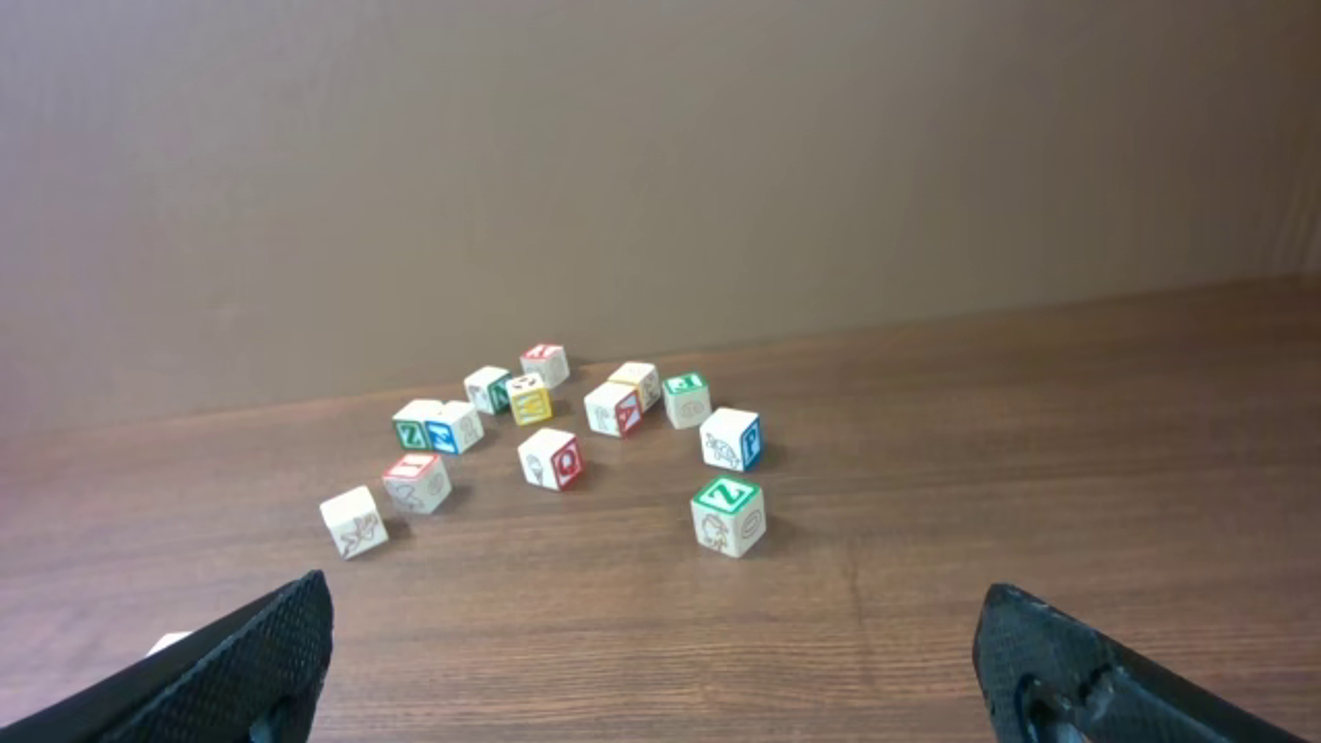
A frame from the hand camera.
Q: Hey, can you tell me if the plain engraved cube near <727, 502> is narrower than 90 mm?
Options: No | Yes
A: Yes
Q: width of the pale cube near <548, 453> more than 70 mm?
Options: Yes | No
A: No
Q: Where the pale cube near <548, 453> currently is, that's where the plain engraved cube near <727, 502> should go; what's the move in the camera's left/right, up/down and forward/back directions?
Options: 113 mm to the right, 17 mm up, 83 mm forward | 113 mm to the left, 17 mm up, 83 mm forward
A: 113 mm to the left, 17 mm up, 83 mm forward
